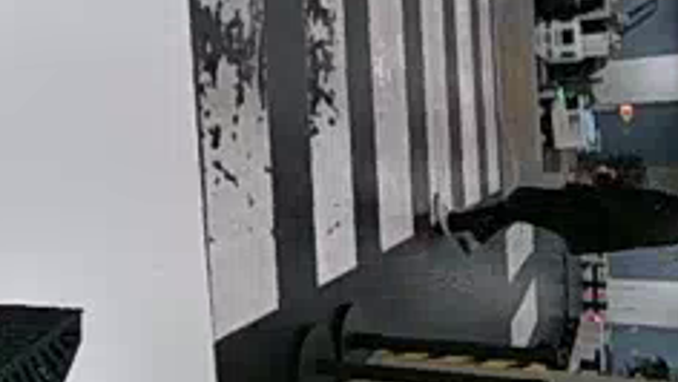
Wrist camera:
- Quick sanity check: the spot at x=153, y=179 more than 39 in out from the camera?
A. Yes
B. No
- B
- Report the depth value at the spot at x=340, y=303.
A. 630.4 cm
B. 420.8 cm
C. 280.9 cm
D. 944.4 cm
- C
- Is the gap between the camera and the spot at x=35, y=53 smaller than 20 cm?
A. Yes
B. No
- B
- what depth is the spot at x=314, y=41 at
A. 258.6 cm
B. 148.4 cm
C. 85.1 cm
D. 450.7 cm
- A
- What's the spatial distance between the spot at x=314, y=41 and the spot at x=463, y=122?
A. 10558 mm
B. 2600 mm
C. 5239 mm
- B
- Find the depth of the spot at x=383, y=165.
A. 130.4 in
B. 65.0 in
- A
